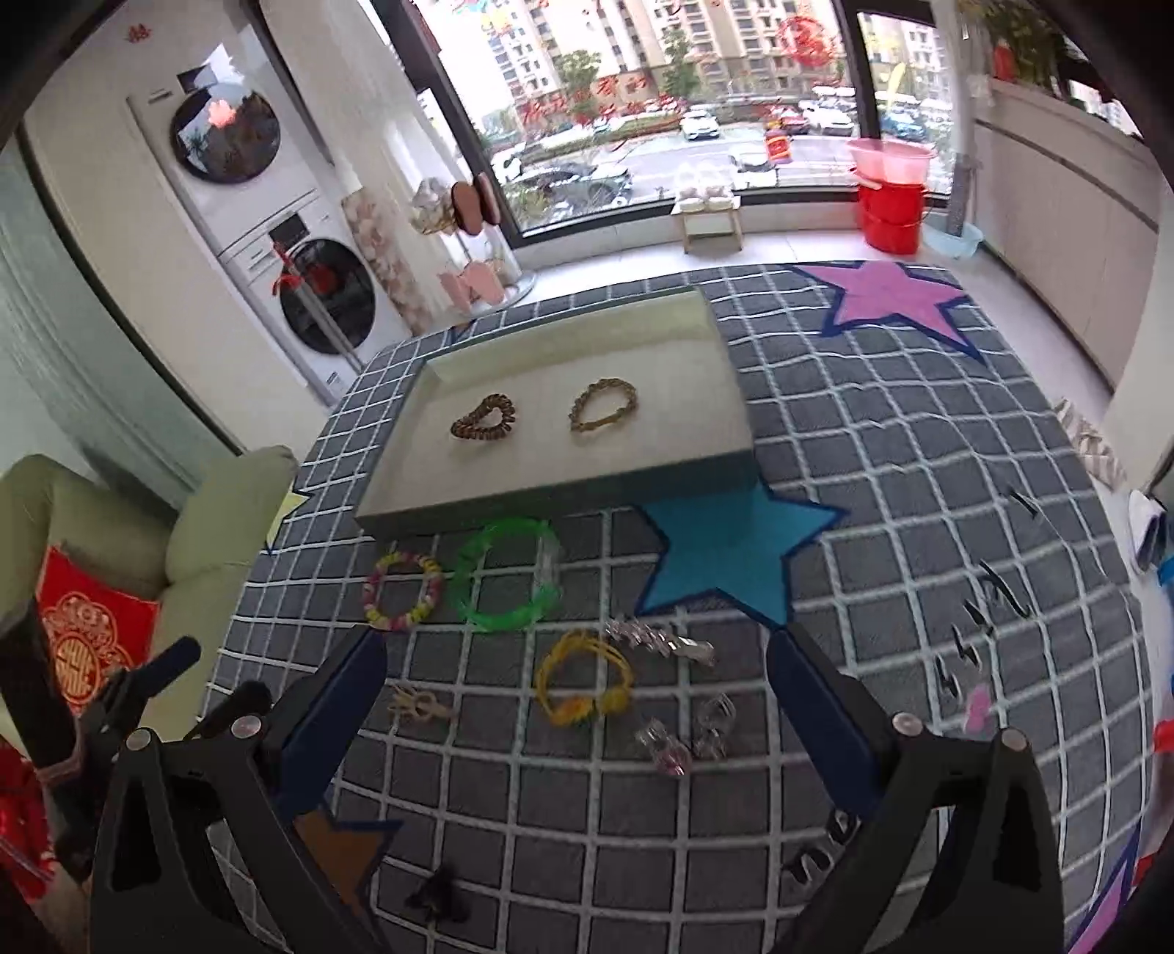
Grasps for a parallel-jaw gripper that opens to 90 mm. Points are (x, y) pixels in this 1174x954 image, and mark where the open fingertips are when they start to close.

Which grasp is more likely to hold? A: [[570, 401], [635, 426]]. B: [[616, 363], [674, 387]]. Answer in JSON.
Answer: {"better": "A", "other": "misses"}

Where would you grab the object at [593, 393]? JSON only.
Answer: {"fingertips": [[569, 390], [647, 430]]}

